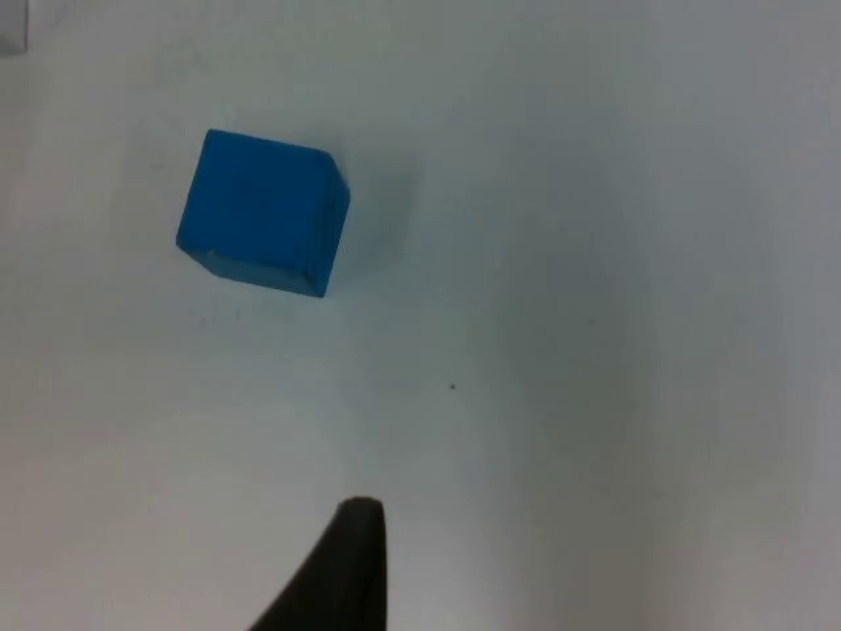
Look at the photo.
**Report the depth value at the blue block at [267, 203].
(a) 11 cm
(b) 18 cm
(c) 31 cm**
c

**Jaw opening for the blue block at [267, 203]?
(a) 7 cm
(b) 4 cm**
a

